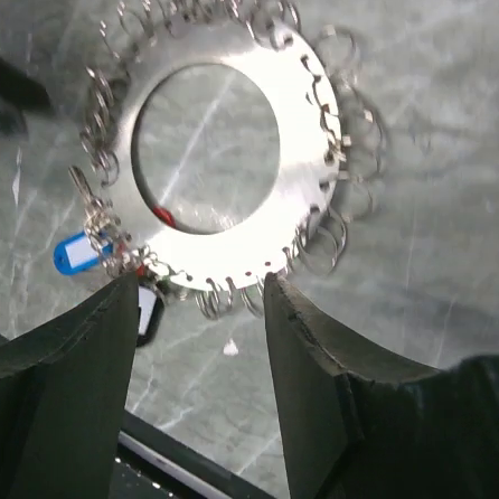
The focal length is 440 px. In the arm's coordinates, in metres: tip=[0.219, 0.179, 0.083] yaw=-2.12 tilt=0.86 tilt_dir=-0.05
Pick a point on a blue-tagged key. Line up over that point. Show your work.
Blue-tagged key: pixel (74, 255)
Where the gripper would land: (279, 247)
Error right in the picture ≈ -0.133 m
Error up in the picture ≈ -0.017 m
Picture right, in the arm's axes = (cos(yaw), sin(yaw)) = (cos(-2.12), sin(-2.12)) = (-0.522, -0.853)
Picture up, in the arm's axes = (-sin(yaw), cos(yaw)) = (0.853, -0.522)
Move = error right × picture right + error up × picture up = -0.133 × (-0.522, -0.853) + (-0.017) × (0.853, -0.522) = (0.055, 0.122) m
Target = tip + move = (0.219, 0.179) + (0.055, 0.122) = (0.274, 0.301) m
Distance to move = √(0.055² + 0.122²) = 0.134 m
Lined up before moving (within 0.02 m)? 0.134 ≥ 0.02, so no
